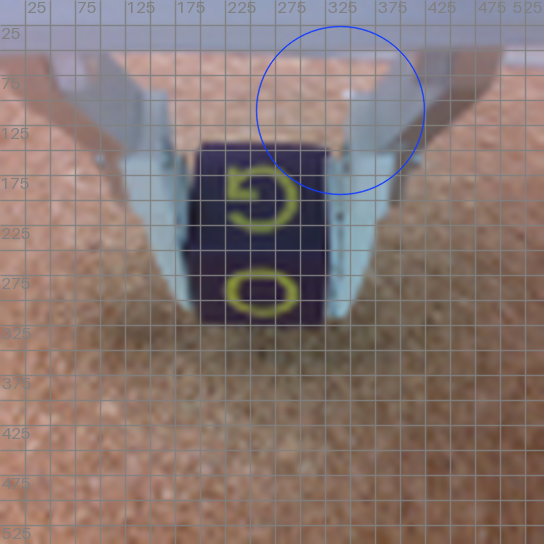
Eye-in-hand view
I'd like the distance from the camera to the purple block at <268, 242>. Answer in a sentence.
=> Measured from the camera, the purple block at <268, 242> is 16.9 centimeters away.
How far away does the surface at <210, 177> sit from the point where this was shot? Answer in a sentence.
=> Seen from the camera, the surface at <210, 177> lies at a depth of 17.8 centimeters.
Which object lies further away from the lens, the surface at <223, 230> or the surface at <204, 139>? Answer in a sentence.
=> In terms of distance to the camera, between the surface at <223, 230> and the surface at <204, 139> the larger belongs to the surface at <204, 139>.
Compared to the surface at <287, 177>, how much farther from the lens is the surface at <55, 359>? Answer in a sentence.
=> Depth-wise, the surface at <55, 359> exceeds the surface at <287, 177> by 4.1 centimeters.
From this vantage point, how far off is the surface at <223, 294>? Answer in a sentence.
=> Measured from the camera, the surface at <223, 294> is 18.5 centimeters away.
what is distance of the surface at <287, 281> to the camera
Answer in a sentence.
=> In this image, the depth of the surface at <287, 281> is roughly 17.8 centimeters.
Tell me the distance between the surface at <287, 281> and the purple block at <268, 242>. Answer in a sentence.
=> In the real scene, the surface at <287, 281> and the purple block at <268, 242> are separated by 1.4 centimeters, point to point.
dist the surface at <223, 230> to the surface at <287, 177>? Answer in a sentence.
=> The distance of the surface at <223, 230> from the surface at <287, 177> is about 2.2 centimeters.
